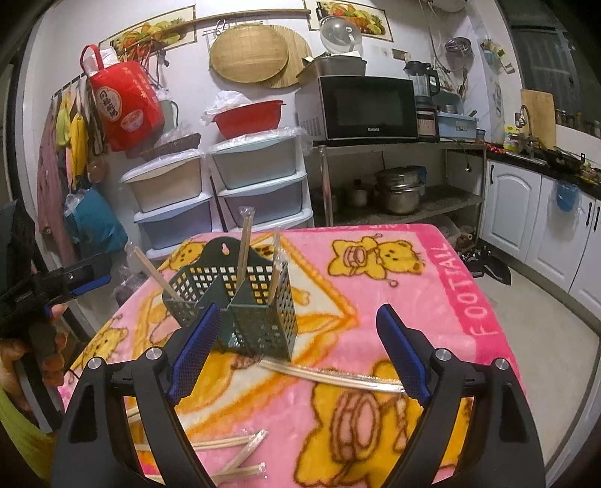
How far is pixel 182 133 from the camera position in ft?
2.347

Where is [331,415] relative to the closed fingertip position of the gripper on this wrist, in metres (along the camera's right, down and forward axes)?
(0.038, 0.159, 0.083)

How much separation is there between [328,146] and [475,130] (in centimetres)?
108.1

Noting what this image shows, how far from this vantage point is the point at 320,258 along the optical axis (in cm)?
52.8

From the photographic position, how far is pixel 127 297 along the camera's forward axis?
3.008 feet

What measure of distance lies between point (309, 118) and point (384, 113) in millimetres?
323

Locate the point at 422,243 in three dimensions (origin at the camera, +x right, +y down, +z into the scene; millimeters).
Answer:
(308, -9, 514)

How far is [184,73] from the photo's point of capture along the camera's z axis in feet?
2.562

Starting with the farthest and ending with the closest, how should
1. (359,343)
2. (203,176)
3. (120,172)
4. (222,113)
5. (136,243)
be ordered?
1. (136,243)
2. (120,172)
3. (203,176)
4. (222,113)
5. (359,343)

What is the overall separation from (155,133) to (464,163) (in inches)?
73.24

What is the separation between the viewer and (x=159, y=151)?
691mm

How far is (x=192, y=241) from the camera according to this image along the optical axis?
717 mm

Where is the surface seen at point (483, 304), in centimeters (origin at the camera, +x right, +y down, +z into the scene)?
(32.2, 10.0, 29.6)

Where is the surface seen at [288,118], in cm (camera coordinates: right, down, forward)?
(-4.7, -64.6, 103.1)

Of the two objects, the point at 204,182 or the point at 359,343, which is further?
the point at 204,182

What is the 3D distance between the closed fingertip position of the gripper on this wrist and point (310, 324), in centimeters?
24.1

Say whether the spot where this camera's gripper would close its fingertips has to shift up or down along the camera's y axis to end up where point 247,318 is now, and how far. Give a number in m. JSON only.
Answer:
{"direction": "down", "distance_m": 0.052}

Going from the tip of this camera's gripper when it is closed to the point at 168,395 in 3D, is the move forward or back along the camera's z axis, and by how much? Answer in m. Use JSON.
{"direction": "back", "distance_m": 0.075}

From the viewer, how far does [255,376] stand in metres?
0.276

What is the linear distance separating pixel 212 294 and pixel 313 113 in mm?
827

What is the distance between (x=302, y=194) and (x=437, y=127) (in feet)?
2.508

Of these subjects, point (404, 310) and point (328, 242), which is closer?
point (404, 310)

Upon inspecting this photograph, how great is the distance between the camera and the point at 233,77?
83.8 cm

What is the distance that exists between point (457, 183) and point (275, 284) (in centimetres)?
171.4

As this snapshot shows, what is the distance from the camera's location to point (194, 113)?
2.928 feet

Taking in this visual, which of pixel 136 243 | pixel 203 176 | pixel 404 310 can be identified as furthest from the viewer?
pixel 136 243

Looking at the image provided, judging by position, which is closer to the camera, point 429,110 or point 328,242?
point 328,242
